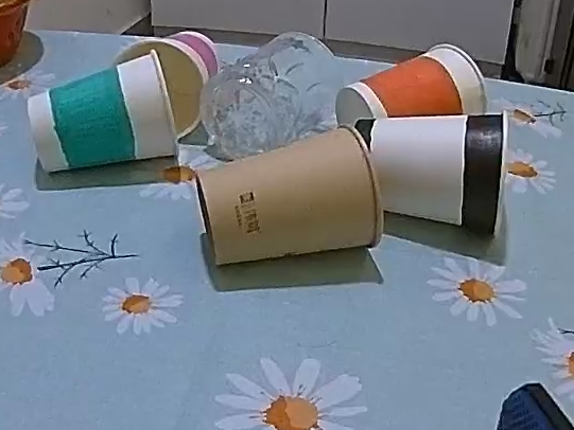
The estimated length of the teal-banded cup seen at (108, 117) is 9.1 cm.
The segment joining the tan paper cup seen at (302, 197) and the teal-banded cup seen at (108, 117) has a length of 14.8 cm.
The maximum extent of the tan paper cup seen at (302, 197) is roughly 8.9 cm.
